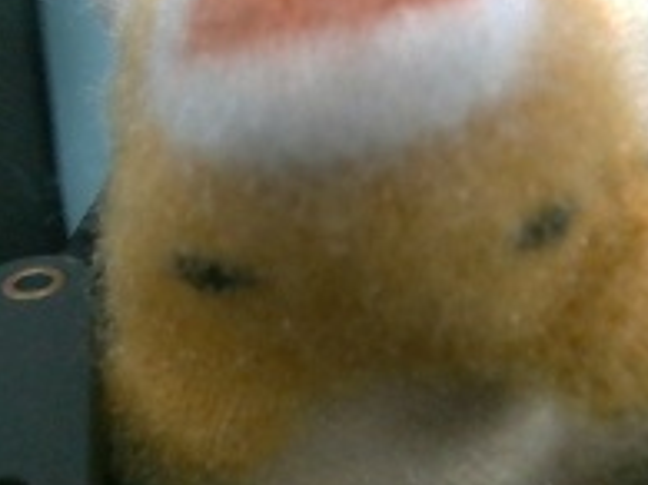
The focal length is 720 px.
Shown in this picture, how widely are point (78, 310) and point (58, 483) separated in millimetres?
24

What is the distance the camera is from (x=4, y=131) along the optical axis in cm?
10.2

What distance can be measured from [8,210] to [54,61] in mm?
23

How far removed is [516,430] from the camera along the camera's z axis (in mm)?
67

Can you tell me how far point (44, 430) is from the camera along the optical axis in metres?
0.062

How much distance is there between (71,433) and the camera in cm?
6.2

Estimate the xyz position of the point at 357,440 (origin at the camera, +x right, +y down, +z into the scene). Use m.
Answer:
(0.003, 0.018, 0.067)

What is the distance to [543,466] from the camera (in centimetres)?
6.9

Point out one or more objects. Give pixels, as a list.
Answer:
- plush toy (397, 220)

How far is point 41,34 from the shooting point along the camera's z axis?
3.92 inches

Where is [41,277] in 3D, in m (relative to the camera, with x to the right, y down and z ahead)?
(-0.033, 0.004, 0.083)

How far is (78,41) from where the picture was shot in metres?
0.101

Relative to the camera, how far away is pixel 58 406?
0.064 m
